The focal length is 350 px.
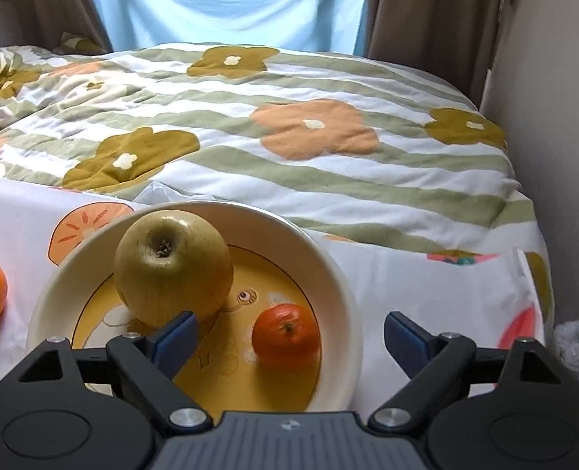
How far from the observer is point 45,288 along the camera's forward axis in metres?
0.185

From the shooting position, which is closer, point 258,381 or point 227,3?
point 258,381

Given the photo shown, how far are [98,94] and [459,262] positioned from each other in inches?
40.80

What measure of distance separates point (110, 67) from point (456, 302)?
1.227m

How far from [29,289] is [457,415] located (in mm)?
296

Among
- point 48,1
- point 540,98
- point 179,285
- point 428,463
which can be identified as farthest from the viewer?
point 48,1

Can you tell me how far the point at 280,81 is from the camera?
0.902m

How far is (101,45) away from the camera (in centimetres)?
133.0

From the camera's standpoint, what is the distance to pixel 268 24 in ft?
4.218

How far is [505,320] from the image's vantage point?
0.676ft

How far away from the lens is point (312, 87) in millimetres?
878

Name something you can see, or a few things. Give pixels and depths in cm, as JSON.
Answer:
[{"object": "small tangerine", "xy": [285, 337], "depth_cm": 17.8}, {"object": "large yellow-green pear", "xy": [172, 269], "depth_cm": 17.5}, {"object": "cream bowl", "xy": [340, 301], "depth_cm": 19.7}, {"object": "fruit-print cloth", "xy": [401, 274], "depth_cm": 25.3}, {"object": "flowered quilt", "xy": [284, 125], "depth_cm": 74.0}]

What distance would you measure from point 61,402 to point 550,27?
114.5cm

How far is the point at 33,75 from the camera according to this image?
3.074ft

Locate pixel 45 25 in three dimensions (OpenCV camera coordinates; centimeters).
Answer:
(-122.7, -105.4, 117.9)

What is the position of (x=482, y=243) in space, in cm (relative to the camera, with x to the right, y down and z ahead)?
(32.1, 1.3, 51.6)

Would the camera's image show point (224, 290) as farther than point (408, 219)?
No

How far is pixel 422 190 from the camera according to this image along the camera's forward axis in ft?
1.989
